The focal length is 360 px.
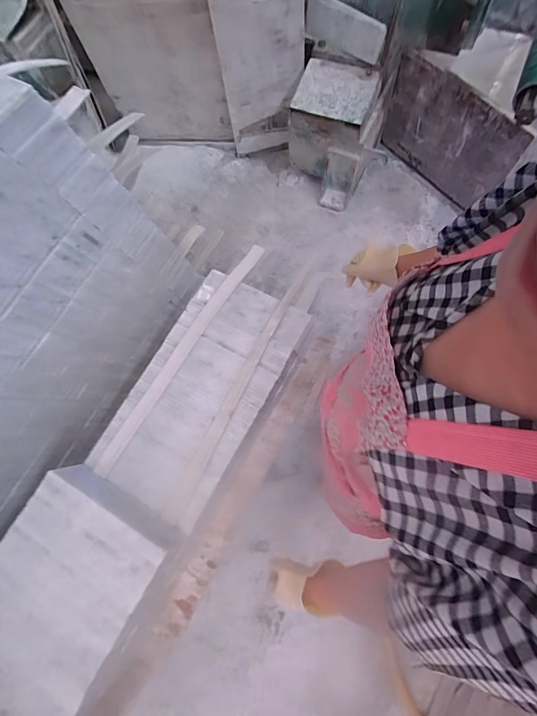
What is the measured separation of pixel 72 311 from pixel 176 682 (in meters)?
1.114

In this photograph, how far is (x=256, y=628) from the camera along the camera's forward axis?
1.143 m

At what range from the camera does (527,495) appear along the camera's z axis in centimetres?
18.2

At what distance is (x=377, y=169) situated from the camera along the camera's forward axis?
5.455 feet

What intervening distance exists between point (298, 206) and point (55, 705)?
5.640ft

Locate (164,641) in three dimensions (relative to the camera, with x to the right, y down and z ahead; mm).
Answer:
(-267, 732, 952)

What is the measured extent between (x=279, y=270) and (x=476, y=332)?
1342mm

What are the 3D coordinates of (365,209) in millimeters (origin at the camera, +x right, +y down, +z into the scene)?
(433, -660, 1609)

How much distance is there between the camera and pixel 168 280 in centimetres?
105.4

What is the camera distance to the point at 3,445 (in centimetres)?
80.1

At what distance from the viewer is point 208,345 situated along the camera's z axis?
0.932 metres

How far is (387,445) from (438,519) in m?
0.058

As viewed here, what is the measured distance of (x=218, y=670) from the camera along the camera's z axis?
1.110 m

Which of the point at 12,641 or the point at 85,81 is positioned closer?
the point at 12,641

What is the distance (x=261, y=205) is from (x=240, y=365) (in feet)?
3.349

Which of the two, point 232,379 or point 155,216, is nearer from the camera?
point 232,379

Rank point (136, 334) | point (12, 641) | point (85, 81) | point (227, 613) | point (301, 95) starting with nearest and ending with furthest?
point (12, 641)
point (136, 334)
point (227, 613)
point (301, 95)
point (85, 81)

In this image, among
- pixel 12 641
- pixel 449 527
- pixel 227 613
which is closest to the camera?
pixel 449 527

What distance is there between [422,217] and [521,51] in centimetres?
97.8

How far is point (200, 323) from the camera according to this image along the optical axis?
0.948m

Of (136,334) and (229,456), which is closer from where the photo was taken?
(229,456)

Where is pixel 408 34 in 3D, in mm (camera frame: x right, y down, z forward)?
(501, -1155, 1285)

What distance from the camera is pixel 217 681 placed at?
3.624ft
